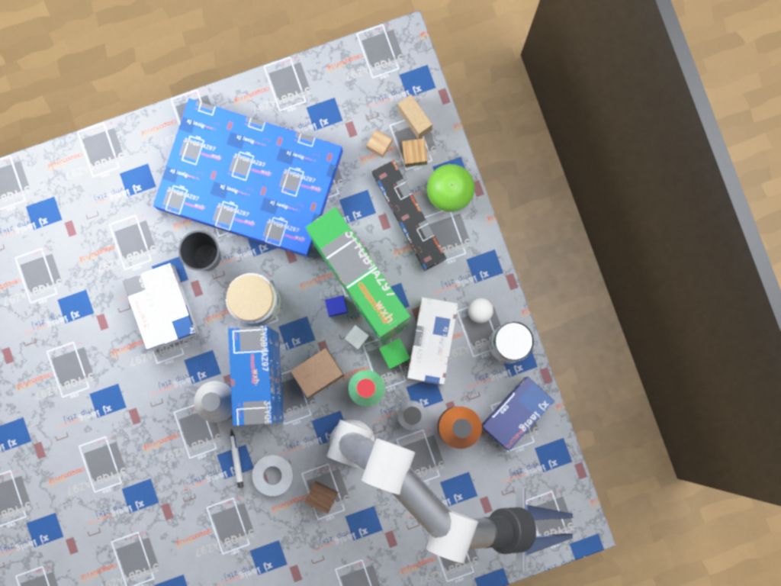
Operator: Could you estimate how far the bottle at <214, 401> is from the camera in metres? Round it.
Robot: 2.3 meters
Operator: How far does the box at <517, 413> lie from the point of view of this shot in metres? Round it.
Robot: 2.4 meters
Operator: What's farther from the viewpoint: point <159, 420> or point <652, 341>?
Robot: point <652, 341>
